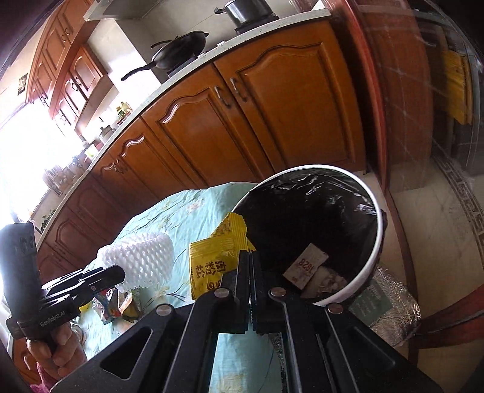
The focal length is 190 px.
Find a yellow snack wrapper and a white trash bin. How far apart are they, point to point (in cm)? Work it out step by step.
Yellow snack wrapper: at (214, 260), depth ≈ 12.9 cm
White trash bin: at (374, 250), depth ≈ 13.9 cm
Offset in the image plane ≈ 14.1 cm
Depth offset = 13.9 − 12.9 = 1.0 cm
Distance = √(offset in the image plane² + depth offset²) = √(14.1² + 1.0²) = 14.1 cm
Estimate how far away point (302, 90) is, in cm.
56.8
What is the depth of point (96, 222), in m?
1.189
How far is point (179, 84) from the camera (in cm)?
60.9
